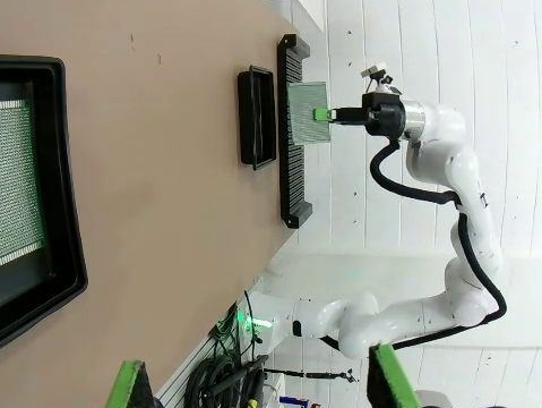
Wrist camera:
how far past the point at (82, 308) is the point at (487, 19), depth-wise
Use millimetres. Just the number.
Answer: 1467
